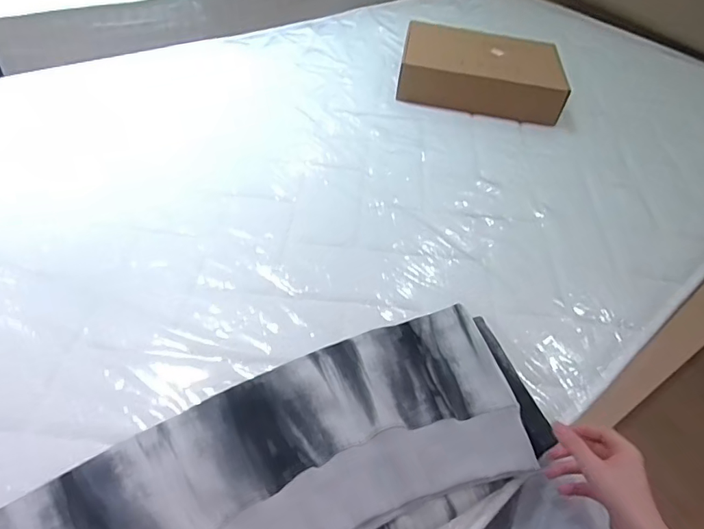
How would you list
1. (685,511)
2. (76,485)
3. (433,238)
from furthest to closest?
(685,511)
(433,238)
(76,485)

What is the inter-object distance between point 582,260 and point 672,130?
2.015 feet

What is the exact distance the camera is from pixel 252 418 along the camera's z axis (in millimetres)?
499

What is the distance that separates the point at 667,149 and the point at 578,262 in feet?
1.749

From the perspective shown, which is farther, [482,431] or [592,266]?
[592,266]

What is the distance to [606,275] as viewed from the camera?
768 mm

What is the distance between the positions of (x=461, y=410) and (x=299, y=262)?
0.311 metres

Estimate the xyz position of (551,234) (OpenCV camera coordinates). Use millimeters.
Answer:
(334, -51, 802)

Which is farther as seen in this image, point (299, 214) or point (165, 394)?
point (299, 214)

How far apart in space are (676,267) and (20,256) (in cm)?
101.0

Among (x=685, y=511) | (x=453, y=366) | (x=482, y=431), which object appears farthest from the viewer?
(x=685, y=511)

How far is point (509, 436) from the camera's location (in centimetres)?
52.8

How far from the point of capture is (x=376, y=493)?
18.26 inches

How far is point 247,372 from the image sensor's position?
575 mm

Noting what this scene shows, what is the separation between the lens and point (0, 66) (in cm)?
132.0

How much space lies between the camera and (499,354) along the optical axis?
0.600 m

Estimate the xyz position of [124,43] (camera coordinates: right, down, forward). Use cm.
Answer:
(-71.8, -69.7, 151.3)

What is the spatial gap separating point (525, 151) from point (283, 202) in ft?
1.806

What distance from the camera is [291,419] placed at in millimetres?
505

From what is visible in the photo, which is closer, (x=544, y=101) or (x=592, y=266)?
(x=592, y=266)

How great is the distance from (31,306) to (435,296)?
531 millimetres

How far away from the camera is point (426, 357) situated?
0.592 meters

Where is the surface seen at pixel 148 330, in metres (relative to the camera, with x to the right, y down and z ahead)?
(-0.257, 0.083, 0.604)
